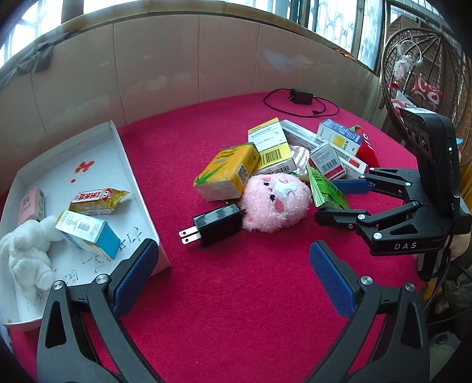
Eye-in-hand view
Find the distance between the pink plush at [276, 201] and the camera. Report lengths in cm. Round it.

16 centimeters

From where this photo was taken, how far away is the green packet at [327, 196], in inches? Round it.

6 inches

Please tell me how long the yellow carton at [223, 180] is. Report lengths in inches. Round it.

3 inches

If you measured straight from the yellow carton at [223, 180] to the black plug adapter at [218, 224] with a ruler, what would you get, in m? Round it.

0.04 meters

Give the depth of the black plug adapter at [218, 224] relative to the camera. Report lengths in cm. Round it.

16 centimeters

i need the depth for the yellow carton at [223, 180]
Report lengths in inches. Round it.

7 inches

